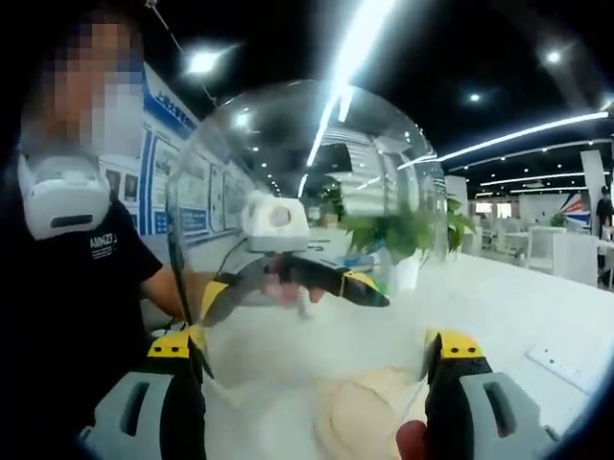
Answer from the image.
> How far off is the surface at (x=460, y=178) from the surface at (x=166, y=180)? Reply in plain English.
approx 6.20m
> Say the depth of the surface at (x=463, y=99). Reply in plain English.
About 1.75m.
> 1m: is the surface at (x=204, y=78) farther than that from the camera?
Yes
